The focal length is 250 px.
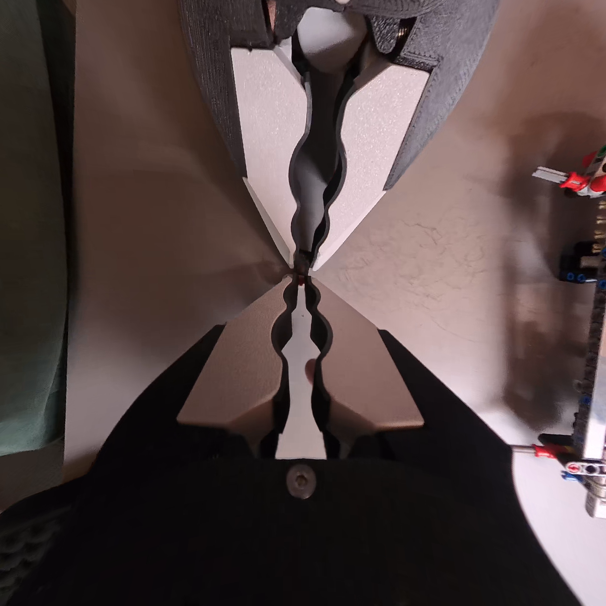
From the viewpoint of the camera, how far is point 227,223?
166 mm

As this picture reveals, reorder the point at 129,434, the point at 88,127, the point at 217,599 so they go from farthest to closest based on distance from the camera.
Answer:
the point at 88,127
the point at 129,434
the point at 217,599

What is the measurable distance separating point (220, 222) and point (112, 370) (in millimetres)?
129

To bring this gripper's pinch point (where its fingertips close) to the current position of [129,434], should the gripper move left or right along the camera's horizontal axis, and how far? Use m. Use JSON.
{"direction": "left", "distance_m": 0.042}

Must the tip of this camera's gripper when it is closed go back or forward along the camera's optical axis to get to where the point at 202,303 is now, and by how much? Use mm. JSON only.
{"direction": "forward", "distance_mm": 20}

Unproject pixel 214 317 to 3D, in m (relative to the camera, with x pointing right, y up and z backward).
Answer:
(-0.060, -0.010, -0.174)

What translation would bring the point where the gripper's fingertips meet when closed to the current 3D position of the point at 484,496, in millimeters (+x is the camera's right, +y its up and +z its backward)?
(36, -53, 102)

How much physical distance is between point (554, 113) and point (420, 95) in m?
0.139

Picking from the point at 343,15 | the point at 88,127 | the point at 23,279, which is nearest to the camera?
the point at 343,15

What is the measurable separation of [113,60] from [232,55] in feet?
0.455

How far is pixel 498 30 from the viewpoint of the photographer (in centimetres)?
15.0

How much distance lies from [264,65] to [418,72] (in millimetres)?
50

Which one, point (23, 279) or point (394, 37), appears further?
point (23, 279)

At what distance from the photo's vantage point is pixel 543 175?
130mm

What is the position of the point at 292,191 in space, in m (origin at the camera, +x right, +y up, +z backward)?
(-0.005, 0.050, -0.113)

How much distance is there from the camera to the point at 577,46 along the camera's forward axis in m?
0.150

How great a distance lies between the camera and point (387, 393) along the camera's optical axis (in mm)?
71

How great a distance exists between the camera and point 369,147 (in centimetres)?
9.9

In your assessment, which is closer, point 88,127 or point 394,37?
point 394,37

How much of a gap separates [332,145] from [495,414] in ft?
0.697

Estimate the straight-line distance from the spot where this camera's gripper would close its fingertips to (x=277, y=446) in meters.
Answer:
0.123

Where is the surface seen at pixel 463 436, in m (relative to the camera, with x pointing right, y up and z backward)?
(0.039, -0.032, -0.061)

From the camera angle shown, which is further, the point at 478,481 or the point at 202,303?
the point at 202,303

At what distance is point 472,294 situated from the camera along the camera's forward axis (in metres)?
0.169

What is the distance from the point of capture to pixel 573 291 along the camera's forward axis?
16.8cm

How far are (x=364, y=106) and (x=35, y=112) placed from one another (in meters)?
0.165

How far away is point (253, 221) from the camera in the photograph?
166 mm
